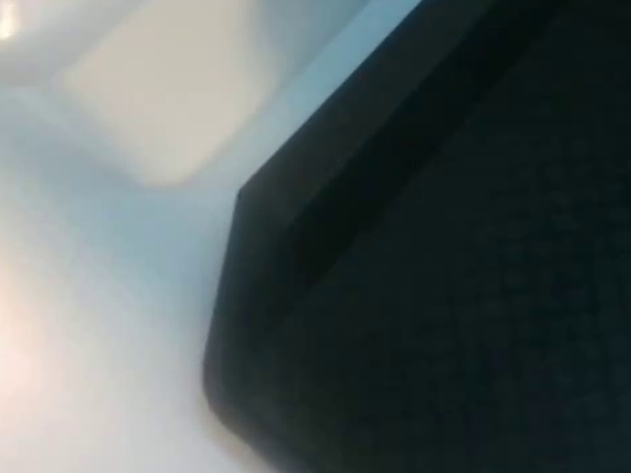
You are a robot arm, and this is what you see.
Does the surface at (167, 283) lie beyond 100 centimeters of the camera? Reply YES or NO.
NO
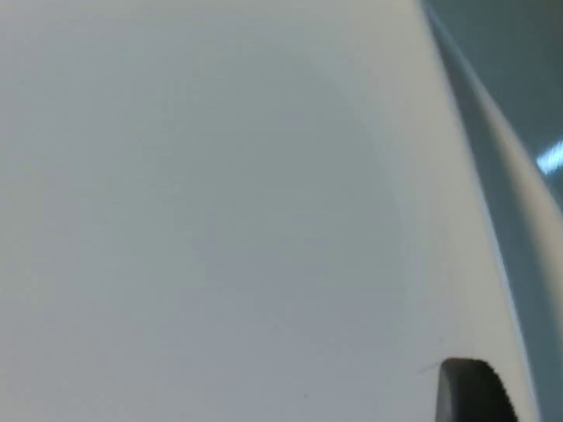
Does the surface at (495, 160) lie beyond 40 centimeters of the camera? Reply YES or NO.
NO
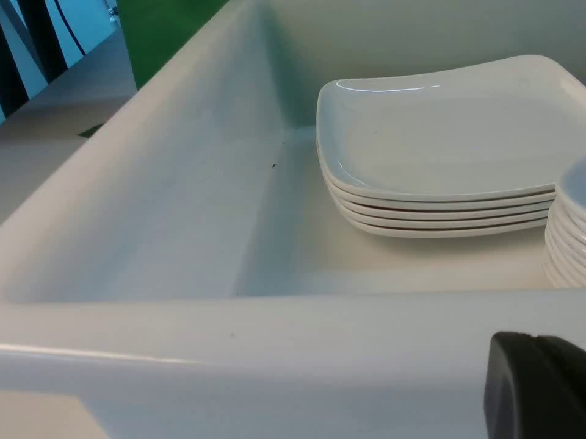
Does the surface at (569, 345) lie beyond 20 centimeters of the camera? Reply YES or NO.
NO
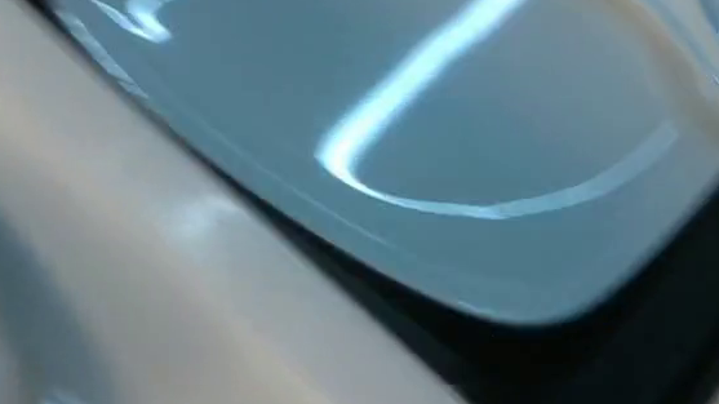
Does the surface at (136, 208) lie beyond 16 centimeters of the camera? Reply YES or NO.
YES
